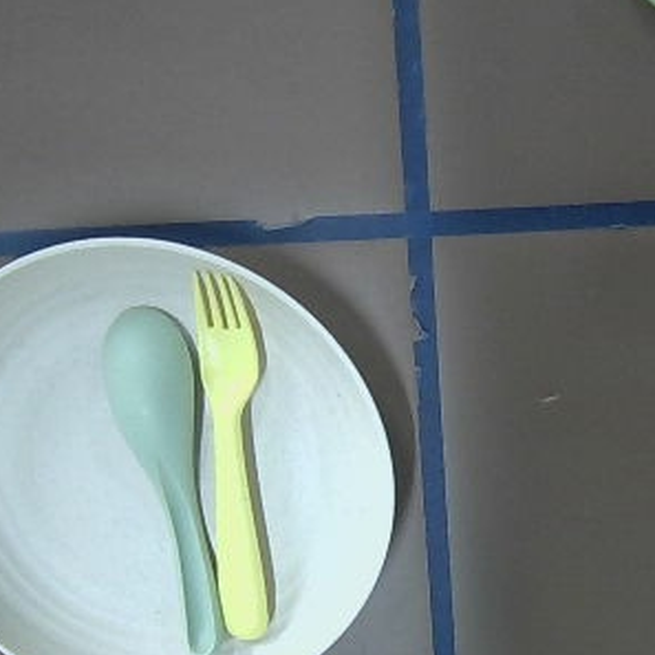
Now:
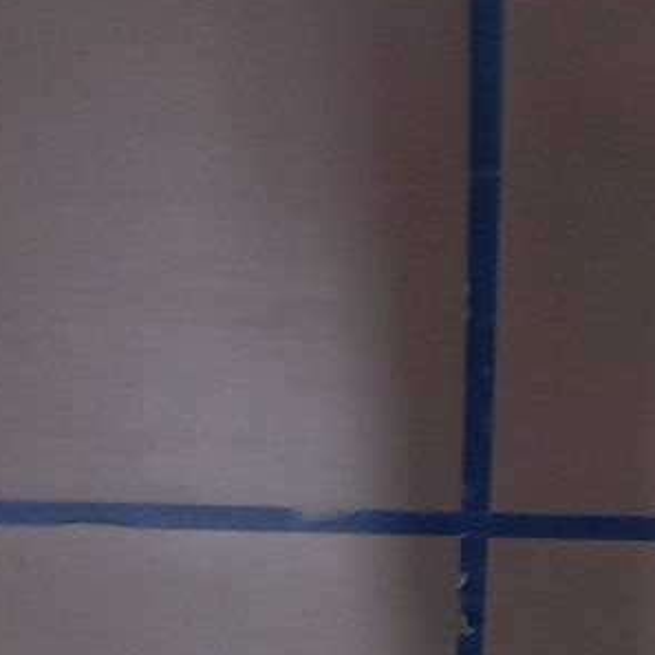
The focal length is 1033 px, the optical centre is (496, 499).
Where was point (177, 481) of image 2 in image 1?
[155, 201]
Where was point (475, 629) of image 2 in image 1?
[428, 334]
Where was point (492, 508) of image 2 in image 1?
[432, 207]
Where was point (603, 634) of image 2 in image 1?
[547, 329]
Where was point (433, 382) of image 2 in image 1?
[367, 85]
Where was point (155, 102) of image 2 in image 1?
out of view
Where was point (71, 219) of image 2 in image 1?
out of view
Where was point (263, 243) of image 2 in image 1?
out of view
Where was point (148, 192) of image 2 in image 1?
out of view
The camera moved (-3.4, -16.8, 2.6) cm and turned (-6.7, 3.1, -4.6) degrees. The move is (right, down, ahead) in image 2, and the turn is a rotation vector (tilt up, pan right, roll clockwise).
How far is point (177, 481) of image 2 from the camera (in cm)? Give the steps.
Match in image 1: (155, 201)
Lens distortion: small
With the camera's turn undone = (155, 201) rotated by (6.7, -3.1, 4.6) degrees = (107, 27)
Parallax in y = 27 − 481 = -454 px
Pixels from centre = 27 − 499 = -472 px
Depth = (focal length × move down − pixels from centre × move ahead) ÷ parallax = (1033 × (-16.8) − (-472) × 2.6) ÷ (-454) = (-17354.4 − (-1227.2)) ÷ (-454) = -16127.2 ÷ (-454) = 35.5 cm
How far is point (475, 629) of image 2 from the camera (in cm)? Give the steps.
Match in image 1: (428, 334)
Lens distortion: small
With the camera's turn undone = (428, 334) rotated by (6.7, -3.1, 4.6) degrees = (388, 199)
Parallax in y = 199 − 629 = -430 px
Pixels from centre = 199 − 499 = -300 px
Depth = (focal length × move down − pixels from centre × move ahead) ÷ parallax = (1033 × (-16.8) − (-300) × 2.6) ÷ (-430) = (-17354.4 − (-780)) ÷ (-430) = -16574.4 ÷ (-430) = 38.5 cm
